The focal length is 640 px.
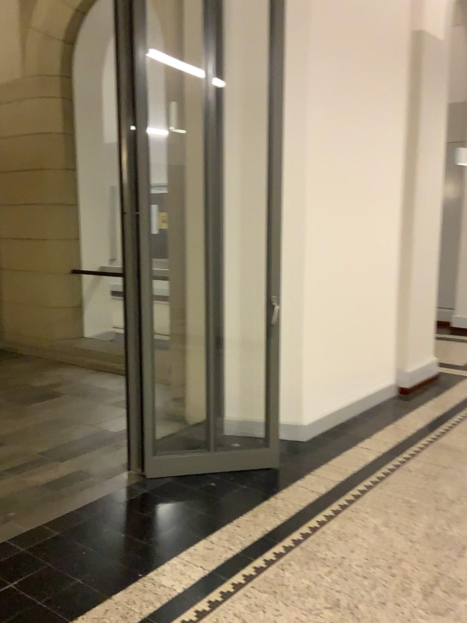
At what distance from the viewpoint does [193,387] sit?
4218 mm

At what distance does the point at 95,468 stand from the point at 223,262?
155cm

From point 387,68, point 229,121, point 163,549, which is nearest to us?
point 163,549

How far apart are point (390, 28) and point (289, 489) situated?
3.58m

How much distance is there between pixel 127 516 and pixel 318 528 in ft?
3.19

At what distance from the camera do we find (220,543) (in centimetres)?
299

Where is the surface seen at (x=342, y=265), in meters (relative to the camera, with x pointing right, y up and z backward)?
(0.80, 0.34, -4.68)

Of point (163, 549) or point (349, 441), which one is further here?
point (349, 441)

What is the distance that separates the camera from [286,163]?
406 centimetres

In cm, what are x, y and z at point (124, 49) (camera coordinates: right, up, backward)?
(-58, 139, -338)

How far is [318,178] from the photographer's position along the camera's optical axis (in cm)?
431

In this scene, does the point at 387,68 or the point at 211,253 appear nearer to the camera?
the point at 211,253

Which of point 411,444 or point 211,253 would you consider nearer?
point 211,253

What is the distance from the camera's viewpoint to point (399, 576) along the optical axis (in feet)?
9.04

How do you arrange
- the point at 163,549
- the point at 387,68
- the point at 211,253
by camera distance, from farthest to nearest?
1. the point at 387,68
2. the point at 211,253
3. the point at 163,549

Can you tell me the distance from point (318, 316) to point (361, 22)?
82.3 inches

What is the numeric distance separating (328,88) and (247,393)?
214 cm

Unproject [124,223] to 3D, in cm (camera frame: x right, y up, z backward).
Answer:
(-60, 49, -353)

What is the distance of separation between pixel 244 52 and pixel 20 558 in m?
3.23

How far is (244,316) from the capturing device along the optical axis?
14.2 feet

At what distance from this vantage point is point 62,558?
9.30 ft

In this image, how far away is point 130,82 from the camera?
11.1 ft

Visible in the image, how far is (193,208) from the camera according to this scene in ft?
11.8
